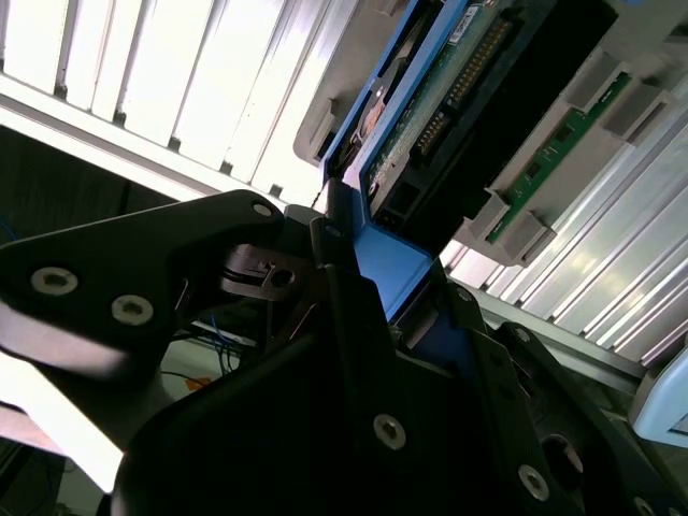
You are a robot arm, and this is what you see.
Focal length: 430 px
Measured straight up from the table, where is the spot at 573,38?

Approximately 19.9 cm

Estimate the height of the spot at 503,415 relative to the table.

Approximately 25.3 cm

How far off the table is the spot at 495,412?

Approximately 25.3 cm

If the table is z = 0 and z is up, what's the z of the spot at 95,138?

Approximately 0.0 cm

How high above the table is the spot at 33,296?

Approximately 25.4 cm

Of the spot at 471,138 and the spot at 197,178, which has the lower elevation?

The spot at 197,178

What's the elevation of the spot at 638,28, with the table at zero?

Approximately 14.3 cm

